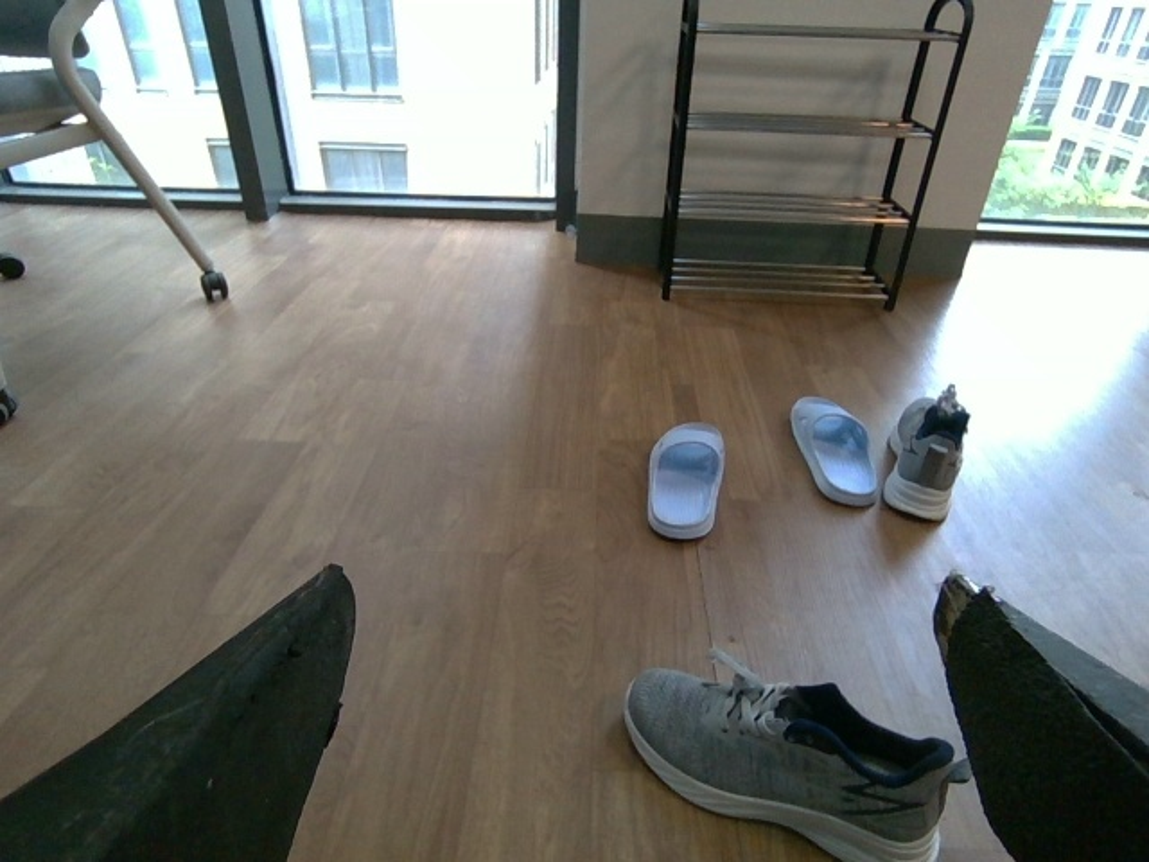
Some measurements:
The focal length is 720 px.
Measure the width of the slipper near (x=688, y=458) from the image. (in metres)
0.089m
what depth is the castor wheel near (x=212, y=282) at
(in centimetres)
156.0cm
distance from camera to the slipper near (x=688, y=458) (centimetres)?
97.8cm
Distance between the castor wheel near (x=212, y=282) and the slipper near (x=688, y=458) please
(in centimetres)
117.2cm
